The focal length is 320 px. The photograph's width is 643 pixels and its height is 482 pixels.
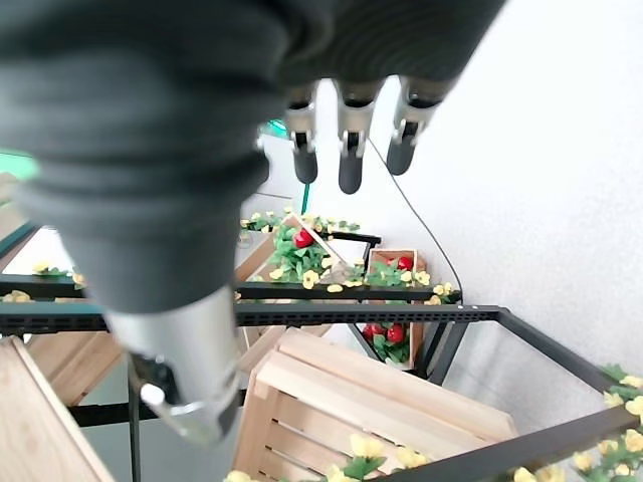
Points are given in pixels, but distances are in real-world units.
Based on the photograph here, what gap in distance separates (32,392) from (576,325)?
1.023 meters

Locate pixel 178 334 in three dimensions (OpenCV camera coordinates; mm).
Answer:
(-33, 20, 81)

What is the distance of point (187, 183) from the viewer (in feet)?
0.204

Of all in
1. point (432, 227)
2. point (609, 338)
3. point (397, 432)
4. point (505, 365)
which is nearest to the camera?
point (397, 432)

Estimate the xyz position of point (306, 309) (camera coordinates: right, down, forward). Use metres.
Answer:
(0.000, 0.116, 0.677)

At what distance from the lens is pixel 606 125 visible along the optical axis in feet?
2.344

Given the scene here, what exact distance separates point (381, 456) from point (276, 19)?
43.0cm

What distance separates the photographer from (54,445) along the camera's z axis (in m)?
0.353

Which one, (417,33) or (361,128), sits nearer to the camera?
(417,33)

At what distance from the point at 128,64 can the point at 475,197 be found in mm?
1130

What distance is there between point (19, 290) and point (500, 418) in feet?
3.070

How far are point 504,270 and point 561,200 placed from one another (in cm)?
22.3

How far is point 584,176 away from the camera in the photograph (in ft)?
2.443

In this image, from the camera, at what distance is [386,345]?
1.164 meters

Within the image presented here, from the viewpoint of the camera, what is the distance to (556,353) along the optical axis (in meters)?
0.717

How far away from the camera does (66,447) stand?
354 millimetres

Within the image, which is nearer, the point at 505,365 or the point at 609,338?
the point at 609,338

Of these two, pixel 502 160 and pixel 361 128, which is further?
pixel 502 160

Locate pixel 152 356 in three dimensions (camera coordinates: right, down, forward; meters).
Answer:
(-0.041, 0.027, 0.084)

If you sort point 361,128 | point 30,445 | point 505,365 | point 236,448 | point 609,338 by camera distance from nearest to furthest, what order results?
point 361,128, point 30,445, point 236,448, point 609,338, point 505,365

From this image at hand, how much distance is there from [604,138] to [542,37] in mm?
378

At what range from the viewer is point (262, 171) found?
0.244 ft

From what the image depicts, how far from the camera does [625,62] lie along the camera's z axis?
688 mm
